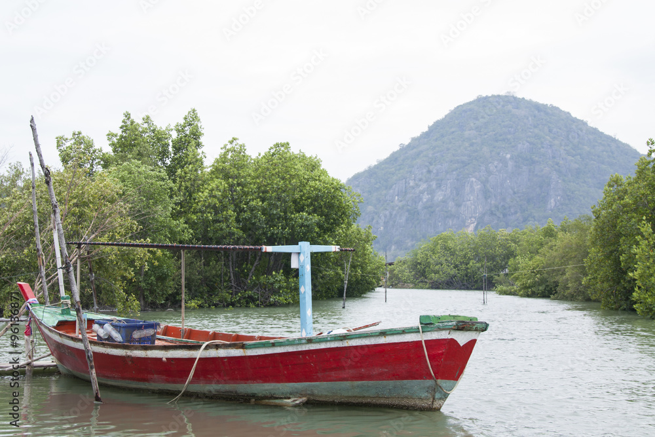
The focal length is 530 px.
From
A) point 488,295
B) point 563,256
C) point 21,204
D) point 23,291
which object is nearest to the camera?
point 23,291

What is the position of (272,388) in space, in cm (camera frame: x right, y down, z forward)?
(-112, 348, 1093)

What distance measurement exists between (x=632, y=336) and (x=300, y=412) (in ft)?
63.3

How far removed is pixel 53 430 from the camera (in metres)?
9.60

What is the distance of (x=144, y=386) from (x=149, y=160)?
113ft

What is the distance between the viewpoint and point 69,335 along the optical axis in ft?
41.8

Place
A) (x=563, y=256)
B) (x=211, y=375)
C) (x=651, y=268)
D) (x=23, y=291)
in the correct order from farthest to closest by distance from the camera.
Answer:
(x=563, y=256) → (x=651, y=268) → (x=23, y=291) → (x=211, y=375)

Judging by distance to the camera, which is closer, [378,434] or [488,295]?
[378,434]

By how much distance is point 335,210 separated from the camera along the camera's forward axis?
46719mm

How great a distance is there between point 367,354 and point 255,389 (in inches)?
103

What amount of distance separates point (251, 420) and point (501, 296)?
65.7 metres

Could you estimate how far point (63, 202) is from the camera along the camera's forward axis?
24.6 metres

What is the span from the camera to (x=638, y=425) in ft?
33.9

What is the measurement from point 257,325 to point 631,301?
85.9 ft

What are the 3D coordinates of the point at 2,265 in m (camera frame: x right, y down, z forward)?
(-15.16, 2.17, 24.84)

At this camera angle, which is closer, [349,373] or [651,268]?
[349,373]

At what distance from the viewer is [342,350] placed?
33.4ft

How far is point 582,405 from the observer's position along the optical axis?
11.8 meters

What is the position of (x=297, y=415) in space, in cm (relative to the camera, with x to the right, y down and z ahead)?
(-58, 385, 1045)

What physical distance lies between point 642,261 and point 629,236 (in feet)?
16.0

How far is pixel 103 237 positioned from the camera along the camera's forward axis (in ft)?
82.7

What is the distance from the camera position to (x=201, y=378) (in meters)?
11.5

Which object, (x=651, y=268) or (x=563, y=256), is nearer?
(x=651, y=268)
